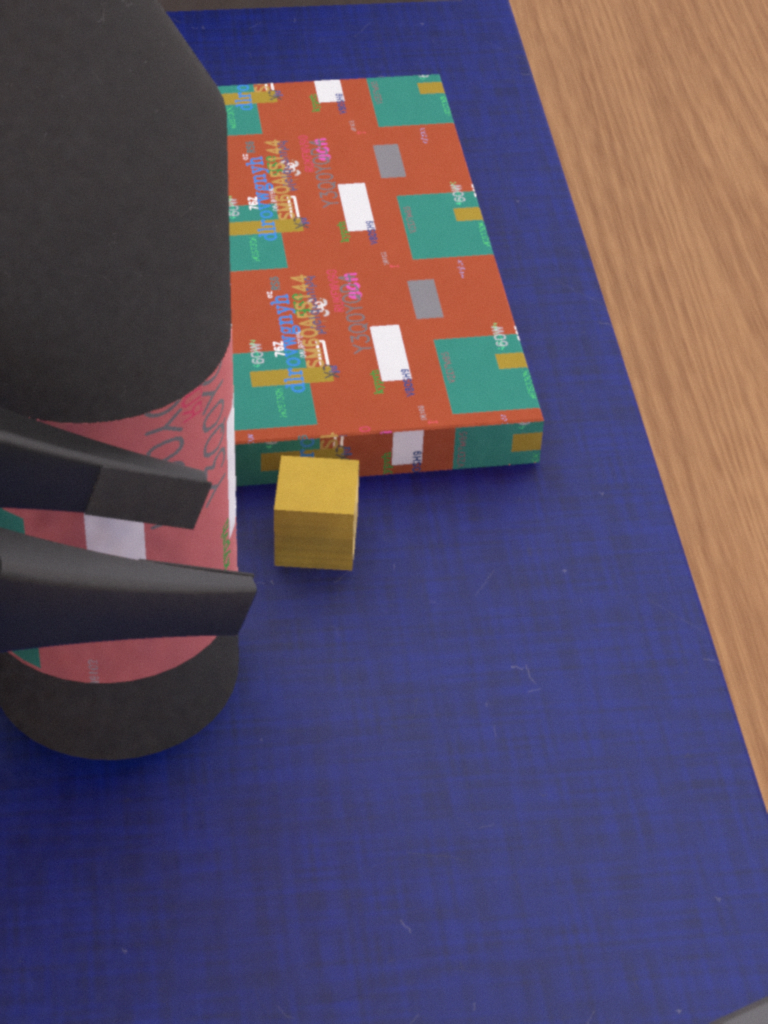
**distance camera point (225, 675)
Use inches. Leave out the unit.**
29.6

**distance camera the block near (316, 513)
Use inches. Leave out the unit.**
31.2

**distance camera point (45, 656)
Use inches. Leave out the unit.**
28.0

**distance camera point (722, 317)
Use inches. Leave out the unit.**
77.9

**distance camera point (305, 154)
Use inches. Leave out the unit.**
38.0

**distance camera point (403, 107)
Use inches. Leave out the unit.**
39.2

**Checking: how far is point (232, 299) from my camera right now? Use inches. Leave out the unit.**
35.0

